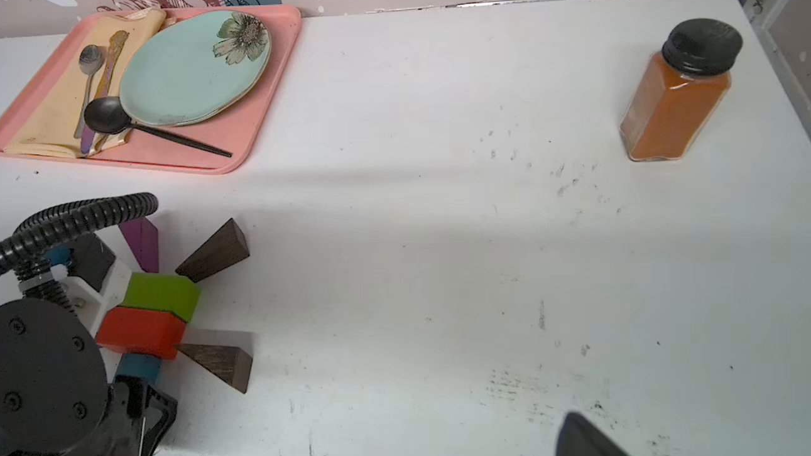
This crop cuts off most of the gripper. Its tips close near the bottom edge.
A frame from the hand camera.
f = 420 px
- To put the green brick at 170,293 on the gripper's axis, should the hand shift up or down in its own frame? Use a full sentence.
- For pointing at the green brick at 170,293, the required vertical shift in the gripper frame is down.
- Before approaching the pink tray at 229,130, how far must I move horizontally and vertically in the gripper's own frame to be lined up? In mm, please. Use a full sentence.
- The alignment correction needed for the pink tray at 229,130 in the gripper's frame is 136 mm to the left and 67 mm down.
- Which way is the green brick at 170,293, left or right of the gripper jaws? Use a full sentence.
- Horizontally, the green brick at 170,293 is offset from the gripper to the left.
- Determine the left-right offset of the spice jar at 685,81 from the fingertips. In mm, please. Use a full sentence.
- Laterally, the spice jar at 685,81 lies away from the gripper tips by 239 mm to the right.
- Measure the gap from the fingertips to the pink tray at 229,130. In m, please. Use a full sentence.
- Right now, the pink tray at 229,130 is 0.426 m from the gripper tips.
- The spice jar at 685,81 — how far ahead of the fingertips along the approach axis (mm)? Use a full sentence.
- Only counting the approach direction, the spice jar at 685,81 is forward of the fingertip plane by 242 mm.
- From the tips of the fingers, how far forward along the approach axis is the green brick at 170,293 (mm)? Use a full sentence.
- In the pointing direction, the distance still to close between the jaws and the green brick at 170,293 is 219 mm.
